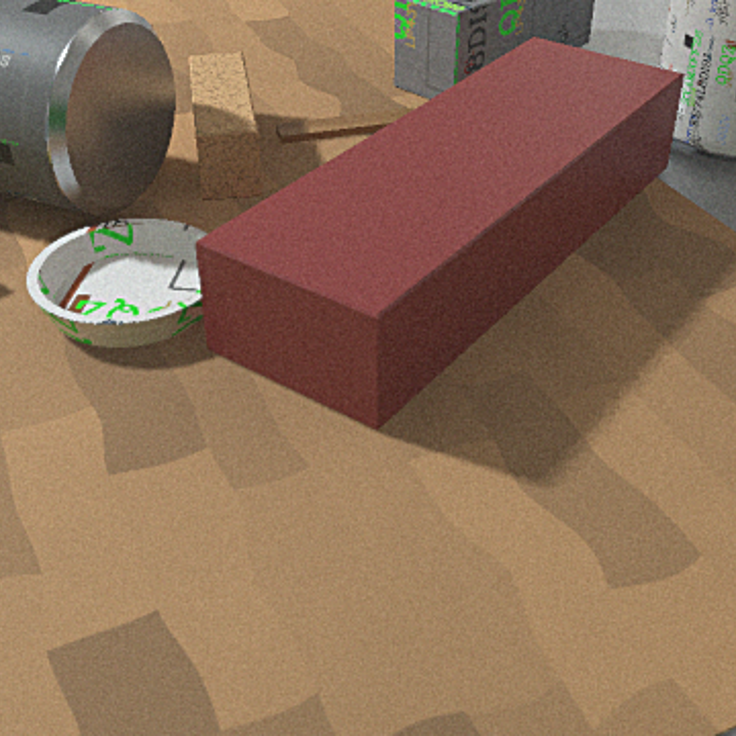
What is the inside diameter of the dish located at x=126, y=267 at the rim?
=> 57mm
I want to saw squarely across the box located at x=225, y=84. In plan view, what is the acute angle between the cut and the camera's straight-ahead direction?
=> 81°
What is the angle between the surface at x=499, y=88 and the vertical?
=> 90°
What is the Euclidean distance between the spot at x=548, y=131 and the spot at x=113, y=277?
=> 157mm
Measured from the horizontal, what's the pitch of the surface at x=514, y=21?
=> 90°
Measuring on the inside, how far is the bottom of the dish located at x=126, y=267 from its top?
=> 10mm
